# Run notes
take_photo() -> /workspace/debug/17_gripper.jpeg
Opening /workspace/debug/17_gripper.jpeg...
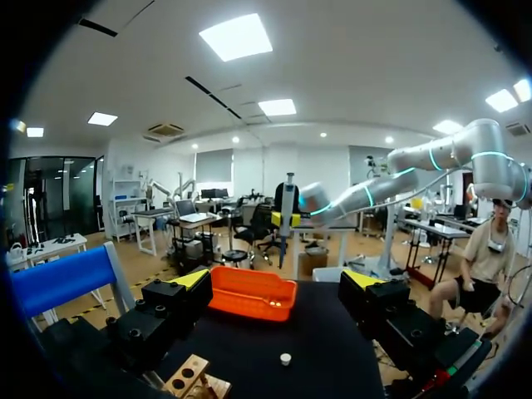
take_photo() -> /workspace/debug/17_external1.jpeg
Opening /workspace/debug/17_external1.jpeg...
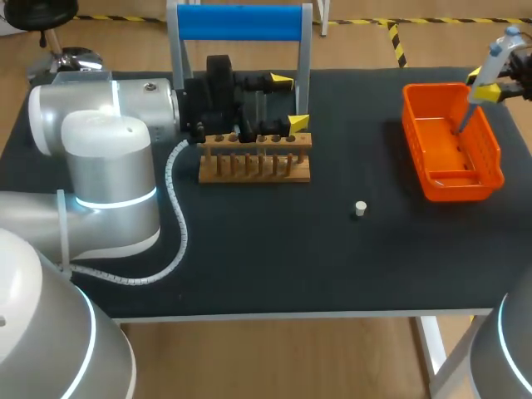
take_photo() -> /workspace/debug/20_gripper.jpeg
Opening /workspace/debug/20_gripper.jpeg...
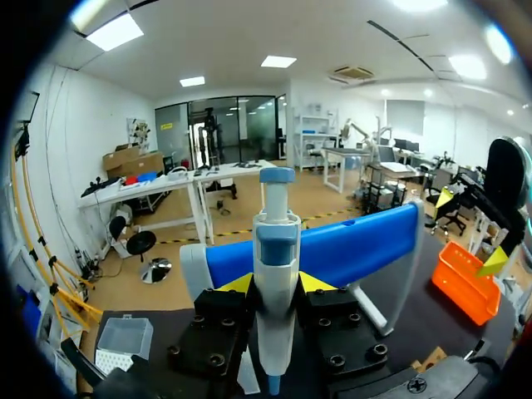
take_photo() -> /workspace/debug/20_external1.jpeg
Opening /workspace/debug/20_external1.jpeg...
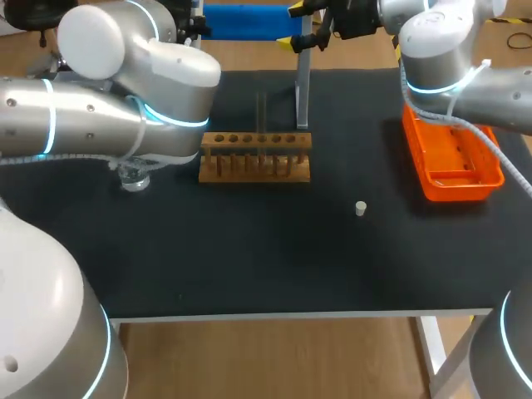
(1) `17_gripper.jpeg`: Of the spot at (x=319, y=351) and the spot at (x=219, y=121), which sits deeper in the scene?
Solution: The spot at (x=219, y=121)
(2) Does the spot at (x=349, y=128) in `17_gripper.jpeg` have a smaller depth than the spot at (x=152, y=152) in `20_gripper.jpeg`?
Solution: Yes
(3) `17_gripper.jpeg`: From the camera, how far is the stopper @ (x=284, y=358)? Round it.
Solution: ~0.3 metres
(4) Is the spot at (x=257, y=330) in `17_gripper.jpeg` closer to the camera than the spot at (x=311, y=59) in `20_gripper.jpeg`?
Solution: Yes
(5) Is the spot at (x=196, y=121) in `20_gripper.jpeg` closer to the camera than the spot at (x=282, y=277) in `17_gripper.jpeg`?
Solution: No
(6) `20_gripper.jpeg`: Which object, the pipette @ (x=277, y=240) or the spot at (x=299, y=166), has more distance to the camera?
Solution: The spot at (x=299, y=166)
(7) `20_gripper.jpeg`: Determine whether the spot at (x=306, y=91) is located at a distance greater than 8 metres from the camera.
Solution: No
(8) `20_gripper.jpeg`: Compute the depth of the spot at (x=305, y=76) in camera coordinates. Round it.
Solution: ~3.5 metres
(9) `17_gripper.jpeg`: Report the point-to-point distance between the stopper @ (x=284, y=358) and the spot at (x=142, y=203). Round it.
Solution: ~5.2 metres
